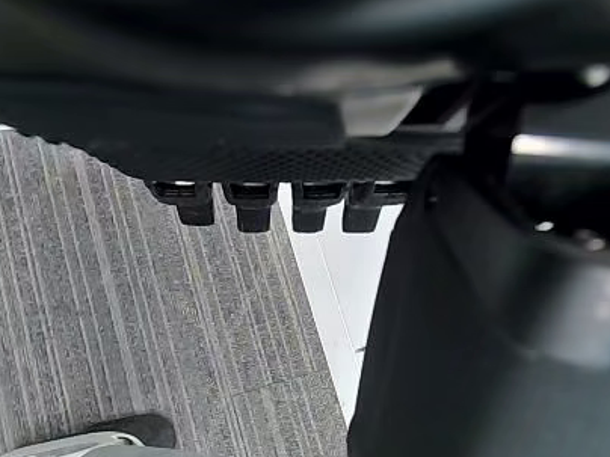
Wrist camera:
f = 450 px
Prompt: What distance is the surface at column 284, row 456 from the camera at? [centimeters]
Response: 59.6 centimeters

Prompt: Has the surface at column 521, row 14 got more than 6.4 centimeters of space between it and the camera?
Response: no

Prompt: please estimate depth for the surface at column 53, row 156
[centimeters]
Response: 63.0 centimeters

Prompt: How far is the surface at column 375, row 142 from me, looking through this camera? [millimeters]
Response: 69 millimeters

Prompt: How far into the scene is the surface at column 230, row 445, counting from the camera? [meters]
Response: 0.576 meters

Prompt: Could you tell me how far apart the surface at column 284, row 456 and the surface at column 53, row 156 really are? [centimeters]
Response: 52.7 centimeters

